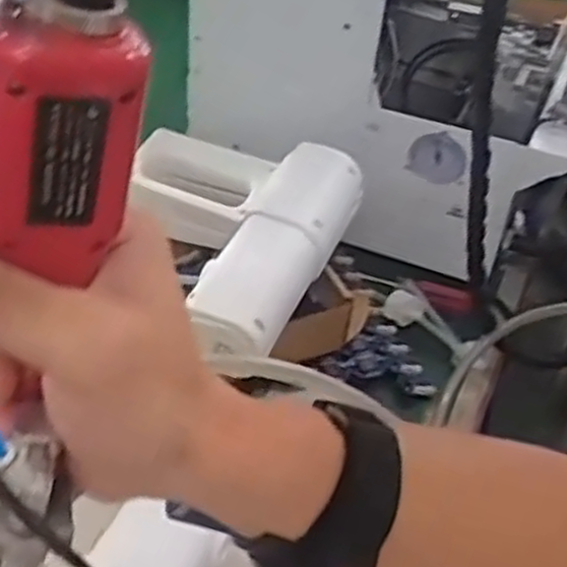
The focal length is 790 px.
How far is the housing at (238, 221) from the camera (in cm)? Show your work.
Edge pixels: (130, 192), (363, 192)
True size: about 17.2 cm
Size in the image = 363 - 130 = 233 px
Distance from the camera = focal length * true size / size in the image = 790 * 17.2 / 233 = 58.3 cm
